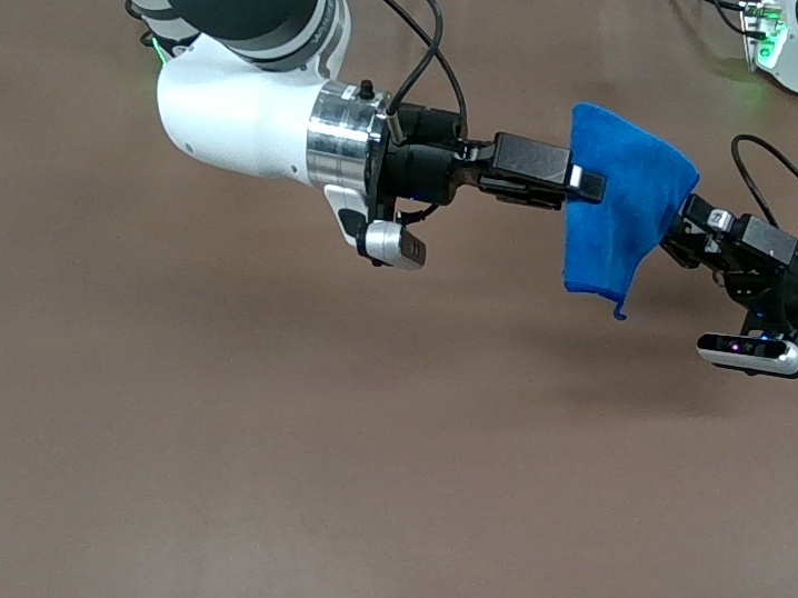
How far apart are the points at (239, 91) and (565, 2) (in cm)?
96.2
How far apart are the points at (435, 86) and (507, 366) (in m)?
0.54
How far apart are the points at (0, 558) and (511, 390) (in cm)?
76.9
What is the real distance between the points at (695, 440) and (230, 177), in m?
0.89
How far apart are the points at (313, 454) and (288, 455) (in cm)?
3.8
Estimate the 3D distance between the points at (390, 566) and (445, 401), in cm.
24.7
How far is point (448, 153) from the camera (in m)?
0.55
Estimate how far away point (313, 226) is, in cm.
121.7
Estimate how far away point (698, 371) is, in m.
1.11
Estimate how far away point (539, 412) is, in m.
1.10
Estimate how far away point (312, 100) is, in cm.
55.2
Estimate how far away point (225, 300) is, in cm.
117.7
